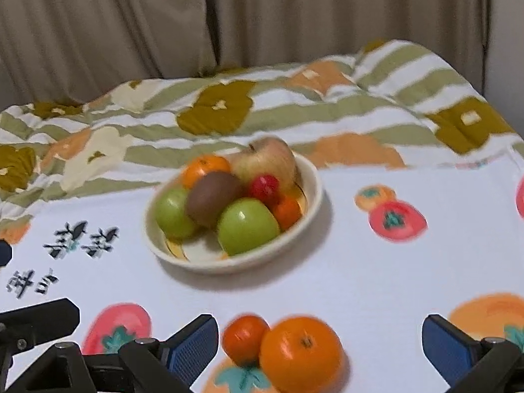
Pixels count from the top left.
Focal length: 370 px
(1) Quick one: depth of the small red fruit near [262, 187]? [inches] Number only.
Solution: 13.6
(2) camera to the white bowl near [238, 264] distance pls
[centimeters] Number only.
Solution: 31.4
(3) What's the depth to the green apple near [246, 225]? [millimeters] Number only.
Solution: 325
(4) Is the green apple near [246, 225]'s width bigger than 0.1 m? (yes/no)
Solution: No
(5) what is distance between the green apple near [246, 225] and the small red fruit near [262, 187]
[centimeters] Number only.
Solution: 4.3
